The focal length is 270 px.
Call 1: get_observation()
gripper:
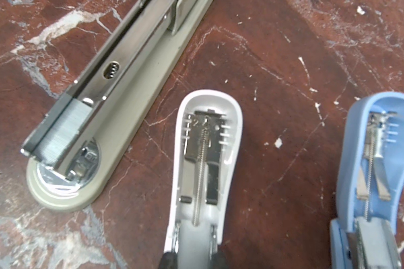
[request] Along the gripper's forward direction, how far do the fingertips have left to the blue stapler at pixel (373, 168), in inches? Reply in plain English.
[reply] About 1.5 in along the axis.
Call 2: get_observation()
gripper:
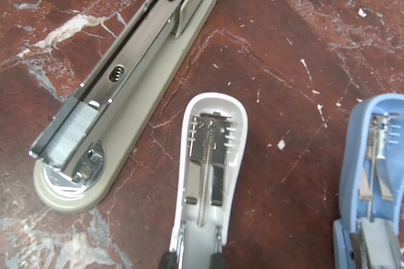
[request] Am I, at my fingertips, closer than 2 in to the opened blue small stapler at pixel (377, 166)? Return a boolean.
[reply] False
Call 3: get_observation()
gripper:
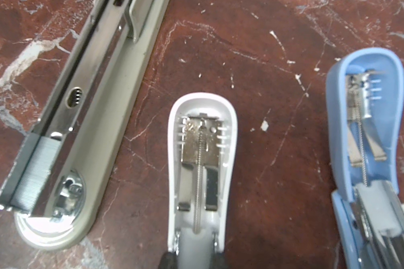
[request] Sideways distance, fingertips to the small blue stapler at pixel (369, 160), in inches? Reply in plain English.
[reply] Should be 3.1 in to the right.
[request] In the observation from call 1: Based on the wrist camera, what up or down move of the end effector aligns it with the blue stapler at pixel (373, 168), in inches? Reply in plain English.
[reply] Estimate: 0.3 in up.
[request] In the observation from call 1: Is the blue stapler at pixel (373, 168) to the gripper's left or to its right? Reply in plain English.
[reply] The answer is right.
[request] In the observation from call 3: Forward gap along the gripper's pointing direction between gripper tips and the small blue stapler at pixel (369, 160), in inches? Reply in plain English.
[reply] It's 1.3 in.
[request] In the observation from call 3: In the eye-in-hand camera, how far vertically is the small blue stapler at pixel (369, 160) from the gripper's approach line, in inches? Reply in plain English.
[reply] Approximately 0.6 in up.
